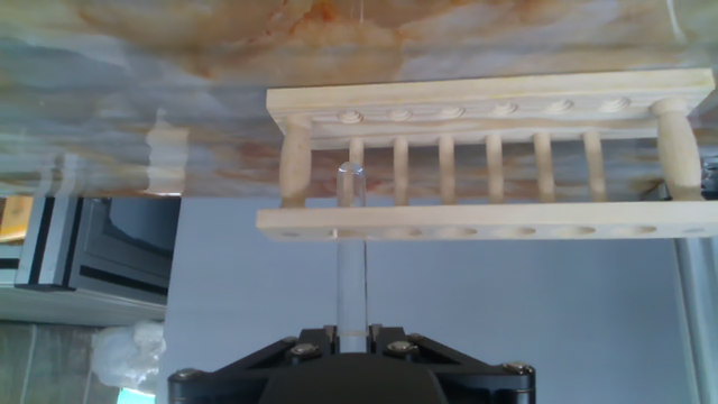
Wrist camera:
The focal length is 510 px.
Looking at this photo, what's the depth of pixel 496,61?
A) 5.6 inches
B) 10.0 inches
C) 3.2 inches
B
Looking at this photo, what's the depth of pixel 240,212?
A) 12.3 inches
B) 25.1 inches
B
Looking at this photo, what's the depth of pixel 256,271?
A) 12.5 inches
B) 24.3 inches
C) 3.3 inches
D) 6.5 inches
B
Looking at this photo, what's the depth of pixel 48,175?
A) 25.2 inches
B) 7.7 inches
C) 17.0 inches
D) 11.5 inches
C
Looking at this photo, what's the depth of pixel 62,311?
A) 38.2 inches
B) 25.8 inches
A
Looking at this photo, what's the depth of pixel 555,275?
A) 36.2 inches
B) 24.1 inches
B
